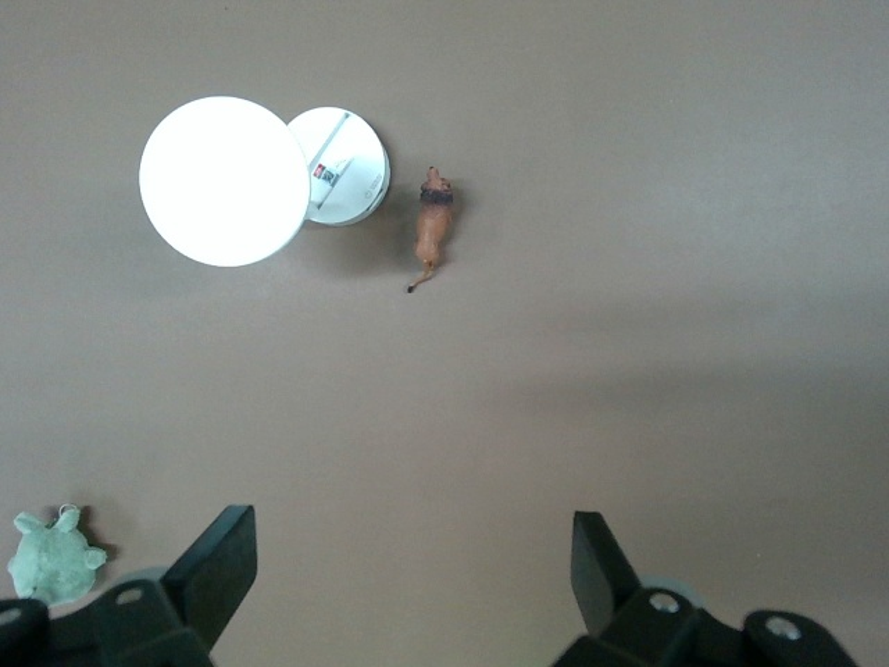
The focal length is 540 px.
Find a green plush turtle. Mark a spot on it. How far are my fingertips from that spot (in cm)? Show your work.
Where the fingertips would meet: pixel (415, 543), depth ≈ 16.4 cm
Green plush turtle: pixel (53, 566), depth ≈ 61.8 cm
Forward = object depth − fingertip depth = 61.8 − 16.4 = 45.4 cm
Right of the fingertips ≈ -44.8 cm
Down from the fingertips ≈ 20.0 cm
Straight-line distance = √(forward² + right² + down²) = √(45.4² + (-44.8)² + 20.0²) = 66.8 cm
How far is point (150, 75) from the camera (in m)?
0.577
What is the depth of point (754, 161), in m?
0.575
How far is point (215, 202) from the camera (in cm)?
37.5
